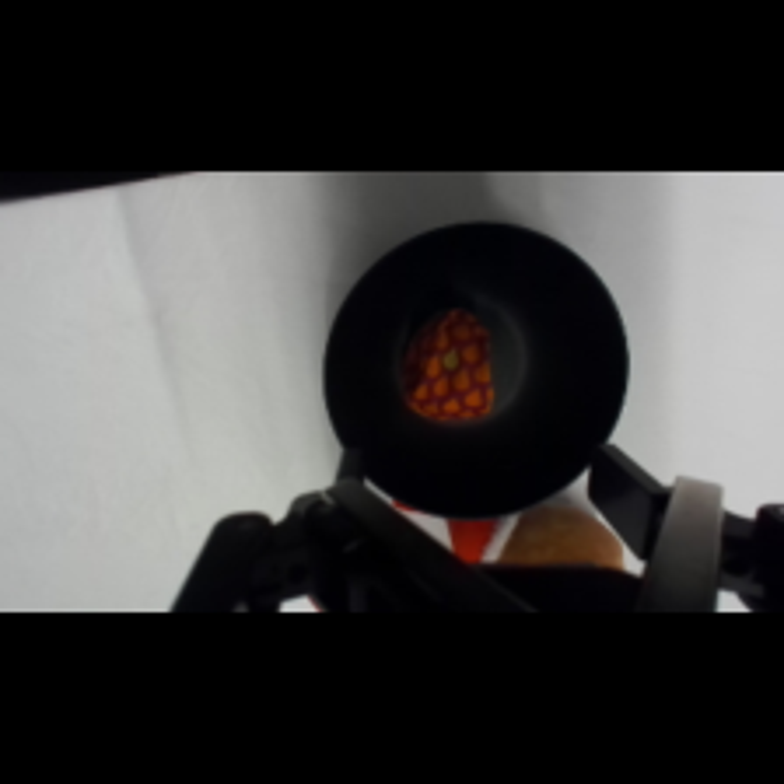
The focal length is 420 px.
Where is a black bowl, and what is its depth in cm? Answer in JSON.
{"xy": [558, 358], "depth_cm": 28.8}
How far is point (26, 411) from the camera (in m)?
0.31
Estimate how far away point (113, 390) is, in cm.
30.5
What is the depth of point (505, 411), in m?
0.31
